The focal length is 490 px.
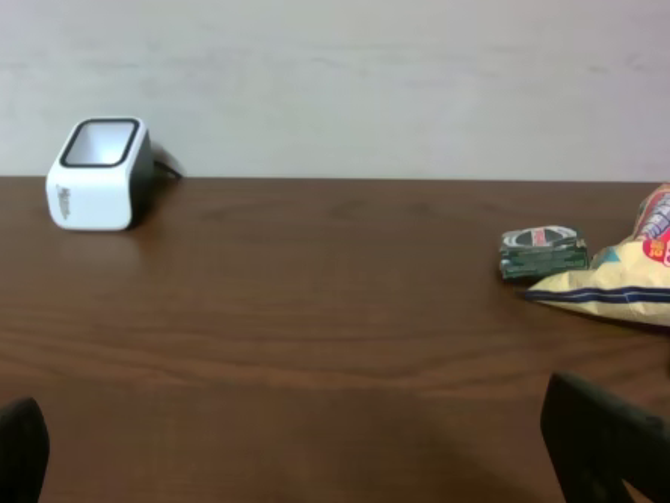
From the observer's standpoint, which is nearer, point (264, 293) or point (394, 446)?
point (394, 446)

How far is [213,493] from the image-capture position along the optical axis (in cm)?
25.2

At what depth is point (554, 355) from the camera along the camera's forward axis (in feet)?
1.169

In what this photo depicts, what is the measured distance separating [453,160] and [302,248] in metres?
0.239

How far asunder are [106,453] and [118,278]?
0.183 m

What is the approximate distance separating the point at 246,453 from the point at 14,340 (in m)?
0.208

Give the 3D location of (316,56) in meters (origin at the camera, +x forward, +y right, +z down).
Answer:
(0.539, -0.022, -0.215)

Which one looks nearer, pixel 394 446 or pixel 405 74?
pixel 394 446

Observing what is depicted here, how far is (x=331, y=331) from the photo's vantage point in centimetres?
36.7

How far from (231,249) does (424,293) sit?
183mm

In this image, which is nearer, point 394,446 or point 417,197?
point 394,446

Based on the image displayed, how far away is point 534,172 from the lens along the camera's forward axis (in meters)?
0.609

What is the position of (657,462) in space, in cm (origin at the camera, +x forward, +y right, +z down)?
(7.1, 4.3, 2.9)

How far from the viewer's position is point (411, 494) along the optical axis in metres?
0.260

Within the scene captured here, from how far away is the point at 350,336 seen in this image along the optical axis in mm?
365

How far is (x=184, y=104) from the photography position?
56.4cm

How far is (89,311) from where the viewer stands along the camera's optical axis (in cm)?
37.4
